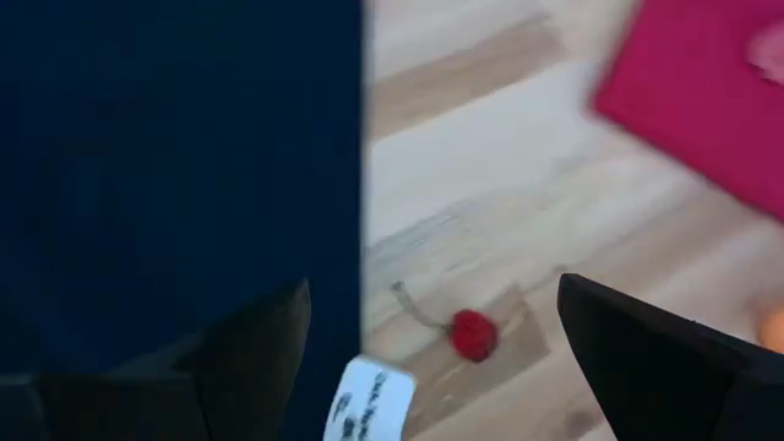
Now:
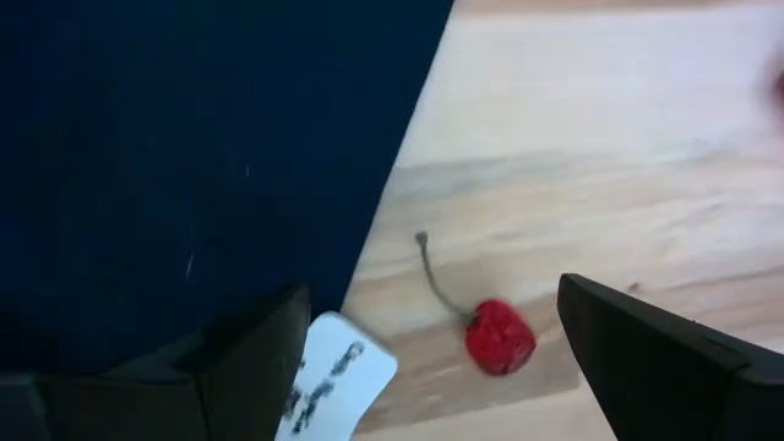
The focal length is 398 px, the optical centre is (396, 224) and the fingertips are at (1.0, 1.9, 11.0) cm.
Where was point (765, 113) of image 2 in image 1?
[590, 122]
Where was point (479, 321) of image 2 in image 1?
[456, 327]
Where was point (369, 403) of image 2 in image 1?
[405, 415]
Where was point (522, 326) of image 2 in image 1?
[485, 320]
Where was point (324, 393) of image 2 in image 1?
[369, 417]
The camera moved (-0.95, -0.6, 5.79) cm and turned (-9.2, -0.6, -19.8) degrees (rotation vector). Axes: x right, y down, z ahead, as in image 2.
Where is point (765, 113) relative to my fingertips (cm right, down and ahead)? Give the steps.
Same point in image 1: (590, 122)
Lens distortion: small
Without the rotation = (590, 122) rotated by (9.2, 0.6, 19.8) degrees = (639, 129)
Parallax in x = 639 - 765 = -126 px
Pixels from centre = 639 - 396 = 243 px
Depth = (focal length · move right - pixels from centre · move ahead) / parallax = (398 · (-0.95) - 243 · 5.79) / (-126) = (-378.1 - 1406.97) / (-126) = -1785.07 / (-126) = 14.2 cm
Right of the camera = (x - centre x) · depth / focal length = (765 - 396) · 14.2 / 398 = 13.2 cm
Down from the camera = (y - centre y) · depth / focal length = (113 - 224) · 14.2 / 398 = -4.0 cm
From the fingertips = (right, down, depth) - fingertips = (13.2, -4.0, 14.2) - (1.0, 1.9, 11.0) = (12.2, -5.9, 3.2) cm
If I closed now, would that point be between the fingertips? no
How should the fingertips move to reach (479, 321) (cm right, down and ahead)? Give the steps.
Same point in image 1: (456, 327)
Lens distortion: small
Without the rotation = (456, 327) rotated by (9.2, 0.6, 19.8) degrees = (432, 277)
Parallax in x = 432 - 479 = -47 px
Pixels from centre = 432 - 396 = 36 px
Depth = (focal length · move right - pixels from centre · move ahead) / parallax = (398 · (-0.95) - 36 · 5.79) / (-47) = (-378.1 - 208.44) / (-47) = -586.54 / (-47) = 12.5 cm
Right of the camera = (x - centre x) · depth / focal length = (479 - 396) · 12.5 / 398 = 2.6 cm
Down from the camera = (y - centre y) · depth / focal length = (321 - 224) · 12.5 / 398 = 3.0 cm
From the fingertips = (right, down, depth) - fingertips = (2.6, 3.0, 12.5) - (1.0, 1.9, 11.0) = (1.6, 1.1, 1.5) cm
If I closed now, would that point be between the fingertips? maybe
